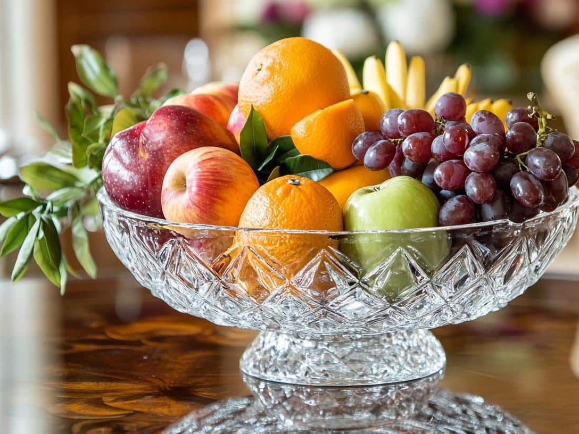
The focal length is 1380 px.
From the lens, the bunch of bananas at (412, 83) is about 1.177 metres away.
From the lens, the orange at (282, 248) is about 0.853 metres away.
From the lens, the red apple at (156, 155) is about 0.951 metres away.
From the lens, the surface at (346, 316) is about 0.879 metres away.
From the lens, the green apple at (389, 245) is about 0.850 metres away.
